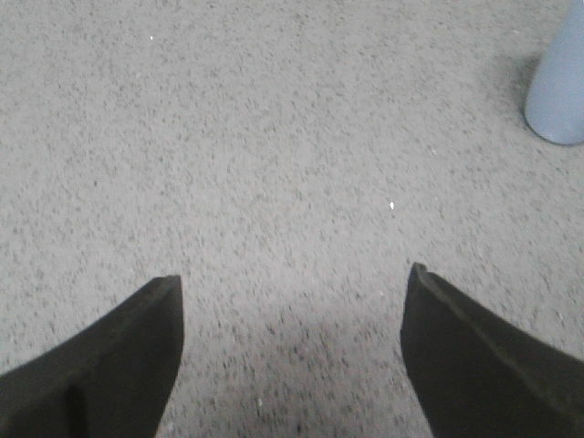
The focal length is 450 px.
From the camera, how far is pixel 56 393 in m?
0.064

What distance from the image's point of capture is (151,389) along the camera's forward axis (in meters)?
0.095

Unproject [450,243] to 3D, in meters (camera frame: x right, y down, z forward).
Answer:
(0.103, 0.029, 0.294)

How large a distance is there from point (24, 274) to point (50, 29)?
0.225 m

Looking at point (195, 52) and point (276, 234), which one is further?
point (195, 52)

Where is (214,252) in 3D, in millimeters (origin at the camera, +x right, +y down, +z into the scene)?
(-51, 35, 292)

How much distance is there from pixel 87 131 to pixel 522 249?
1.045 ft

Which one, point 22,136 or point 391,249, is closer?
point 391,249

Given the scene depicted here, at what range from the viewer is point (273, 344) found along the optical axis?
264mm

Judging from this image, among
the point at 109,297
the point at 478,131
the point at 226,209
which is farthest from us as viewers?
the point at 478,131

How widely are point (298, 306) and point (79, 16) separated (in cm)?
32.3

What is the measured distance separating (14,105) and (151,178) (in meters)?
0.135

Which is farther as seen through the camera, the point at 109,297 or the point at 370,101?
the point at 370,101

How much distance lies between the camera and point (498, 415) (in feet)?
0.248

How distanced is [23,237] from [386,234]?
0.240 meters

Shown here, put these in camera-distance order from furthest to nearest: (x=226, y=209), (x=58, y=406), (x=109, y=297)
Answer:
1. (x=226, y=209)
2. (x=109, y=297)
3. (x=58, y=406)

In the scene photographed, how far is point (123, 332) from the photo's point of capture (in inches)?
3.29

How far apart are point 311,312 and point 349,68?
20.3 cm

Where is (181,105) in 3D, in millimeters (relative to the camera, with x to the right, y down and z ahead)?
(-87, -73, 351)

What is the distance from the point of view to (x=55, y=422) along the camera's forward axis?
0.064 meters

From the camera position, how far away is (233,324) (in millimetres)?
270

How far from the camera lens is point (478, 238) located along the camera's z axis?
0.296 metres

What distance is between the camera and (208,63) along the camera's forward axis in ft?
1.222
